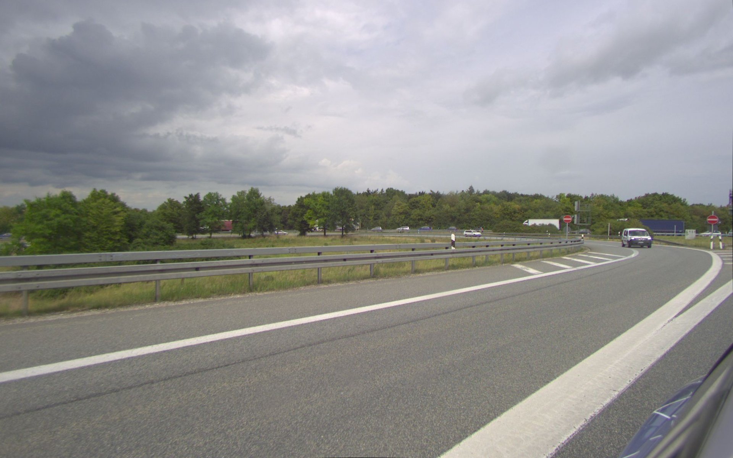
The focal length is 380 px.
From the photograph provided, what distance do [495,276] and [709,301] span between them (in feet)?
15.7

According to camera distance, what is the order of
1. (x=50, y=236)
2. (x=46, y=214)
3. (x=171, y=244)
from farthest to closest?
(x=171, y=244)
(x=50, y=236)
(x=46, y=214)

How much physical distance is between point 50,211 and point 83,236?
571 centimetres

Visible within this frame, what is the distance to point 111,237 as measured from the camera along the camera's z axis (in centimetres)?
4594

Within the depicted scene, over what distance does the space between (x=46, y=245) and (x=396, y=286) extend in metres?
47.5

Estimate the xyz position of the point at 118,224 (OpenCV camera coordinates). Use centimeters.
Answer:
(-2981, 2, 4644)

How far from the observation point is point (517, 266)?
14.8 m

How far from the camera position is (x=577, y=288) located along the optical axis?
367 inches

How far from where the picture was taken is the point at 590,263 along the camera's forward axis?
1596 centimetres

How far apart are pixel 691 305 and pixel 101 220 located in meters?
53.8

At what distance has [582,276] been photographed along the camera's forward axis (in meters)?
11.8

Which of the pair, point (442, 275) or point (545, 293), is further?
point (442, 275)

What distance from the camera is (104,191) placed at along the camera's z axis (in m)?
51.0

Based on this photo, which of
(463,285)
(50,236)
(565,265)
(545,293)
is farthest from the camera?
(50,236)

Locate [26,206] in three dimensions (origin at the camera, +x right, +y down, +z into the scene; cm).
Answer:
(-3771, -198, 4265)

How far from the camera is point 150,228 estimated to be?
5751 cm

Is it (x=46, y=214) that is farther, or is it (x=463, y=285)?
(x=46, y=214)

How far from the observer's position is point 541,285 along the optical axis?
987 centimetres

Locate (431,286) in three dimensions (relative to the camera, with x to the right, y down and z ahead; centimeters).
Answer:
(175, 149, 946)

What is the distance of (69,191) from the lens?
4457 centimetres

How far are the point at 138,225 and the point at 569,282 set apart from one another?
6127 cm

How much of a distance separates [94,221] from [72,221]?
228 cm

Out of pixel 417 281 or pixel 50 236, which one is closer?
pixel 417 281
